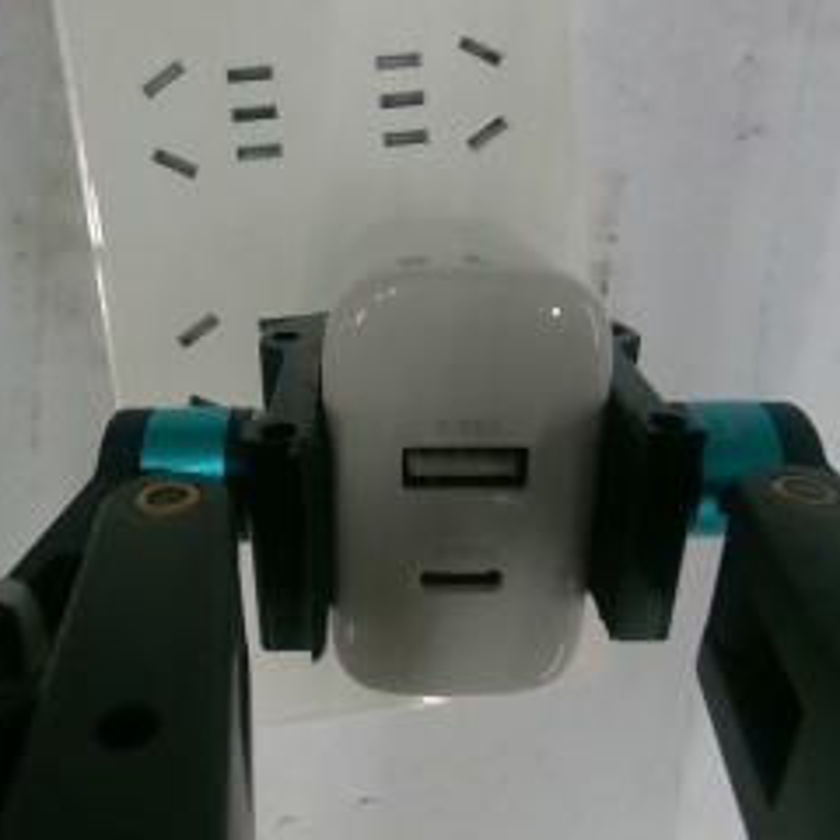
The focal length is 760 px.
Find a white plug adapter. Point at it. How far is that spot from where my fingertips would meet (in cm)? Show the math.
Where the fingertips would meet: pixel (440, 463), depth ≈ 11.2 cm
White plug adapter: pixel (467, 369), depth ≈ 8.7 cm
Ahead = object depth - fingertip depth = 8.7 - 11.2 = -2.5 cm
Right of the fingertips ≈ 0.1 cm
Down from the fingertips ≈ -1.2 cm
Straight-line distance = √(ahead² + right² + down²) = √((-2.5)² + 0.1² + (-1.2)²) = 2.8 cm
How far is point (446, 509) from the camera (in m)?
0.092
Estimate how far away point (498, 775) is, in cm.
18.3
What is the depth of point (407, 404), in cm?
8.8
